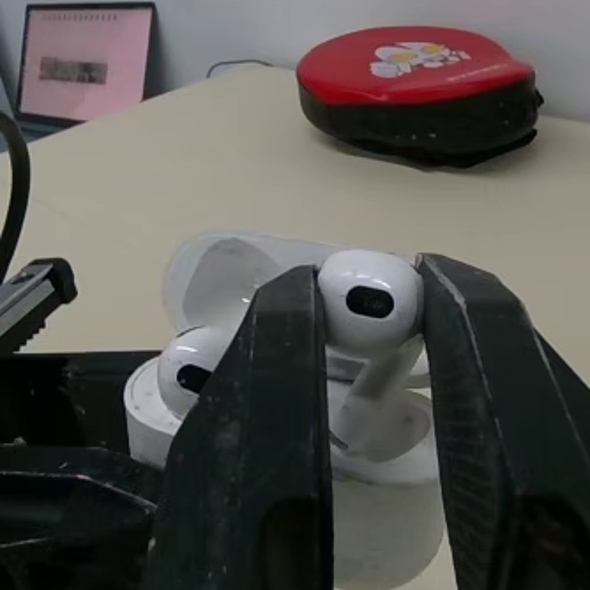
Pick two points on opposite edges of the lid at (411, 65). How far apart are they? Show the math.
True size ≈ 22.4 cm
Edge pixels: (299, 65), (527, 65)
Apparent size = 527 − 299 = 228 px
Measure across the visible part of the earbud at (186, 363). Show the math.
True size ≈ 1.3 cm
Edge pixels: (164, 401), (207, 328)
Apparent size = √((207 − 164)² + (401 − 328)²) = 85 px
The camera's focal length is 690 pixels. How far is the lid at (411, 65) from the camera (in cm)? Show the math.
Distance from the camera = focal length × true size / apparent size = 690 × 22.4 / 228 = 67.8 cm
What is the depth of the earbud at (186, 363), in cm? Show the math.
Distance from the camera = focal length × true size / apparent size = 690 × 1.3 / 85 = 10.6 cm
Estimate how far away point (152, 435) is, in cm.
11.2
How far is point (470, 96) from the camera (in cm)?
56.3
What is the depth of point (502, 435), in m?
0.063
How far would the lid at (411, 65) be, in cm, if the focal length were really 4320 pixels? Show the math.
Distance from the camera = focal length × true size / apparent size = 4320 × 22.4 / 228 = 424.4 cm
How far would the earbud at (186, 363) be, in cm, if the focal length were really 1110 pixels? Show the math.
Distance from the camera = focal length × true size / apparent size = 1110 × 1.3 / 85 = 17.0 cm
